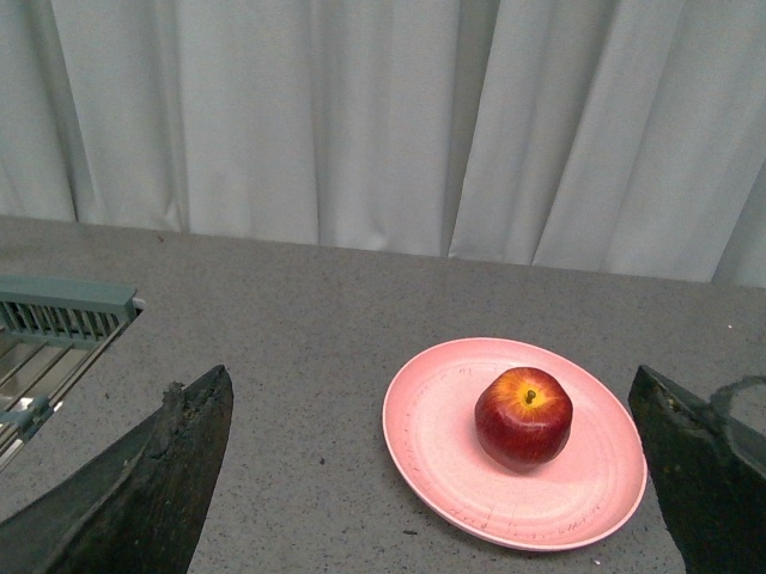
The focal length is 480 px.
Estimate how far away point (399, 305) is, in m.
0.619
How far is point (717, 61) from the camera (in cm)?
55.5
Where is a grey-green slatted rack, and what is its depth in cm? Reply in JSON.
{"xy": [60, 323], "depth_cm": 63.2}
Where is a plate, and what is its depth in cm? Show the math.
Location: (567, 505)
Edge pixels: (391, 383), (637, 506)
Span in pixels = sqrt((637 - 391)^2 + (506 - 383)^2) = 275 px
Actual span ≈ 22.4 cm
Depth = focal length * actual span / span in pixels = 480 * 22.4 / 275 = 39.1 cm
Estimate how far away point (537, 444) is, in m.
0.370
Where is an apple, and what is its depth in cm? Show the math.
Location: (522, 413)
Edge pixels: (488, 455), (560, 383)
Span in pixels = sqrt((560 - 488)^2 + (455 - 383)^2) = 102 px
Actual span ≈ 8.3 cm
Depth = focal length * actual span / span in pixels = 480 * 8.3 / 102 = 39.1 cm
